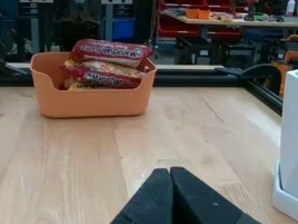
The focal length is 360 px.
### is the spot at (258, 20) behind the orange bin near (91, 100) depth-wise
Yes

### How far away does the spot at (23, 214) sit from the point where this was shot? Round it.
About 14in

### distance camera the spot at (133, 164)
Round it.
About 18in

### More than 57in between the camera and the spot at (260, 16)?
Yes

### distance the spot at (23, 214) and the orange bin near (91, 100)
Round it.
About 10in

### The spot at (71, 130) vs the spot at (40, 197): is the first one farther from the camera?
Yes

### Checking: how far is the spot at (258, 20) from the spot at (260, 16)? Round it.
About 9in

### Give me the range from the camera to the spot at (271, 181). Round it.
About 18in

